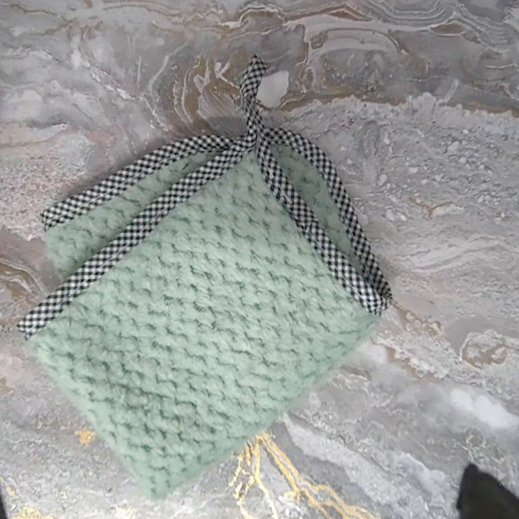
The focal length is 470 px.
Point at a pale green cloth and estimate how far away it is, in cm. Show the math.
Position in the image: (203, 326)
Opposite edges: (61, 387), (342, 183)
Size in pixels = √((342 − 61)² + (387 − 183)²) = 347 px
Actual size ≈ 15.6 cm
Distance = focal length × actual size / size in pixels = 470 × 15.6 / 347 = 21.1 cm
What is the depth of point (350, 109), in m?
0.24
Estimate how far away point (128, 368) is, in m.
0.21
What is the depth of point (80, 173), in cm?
24.1
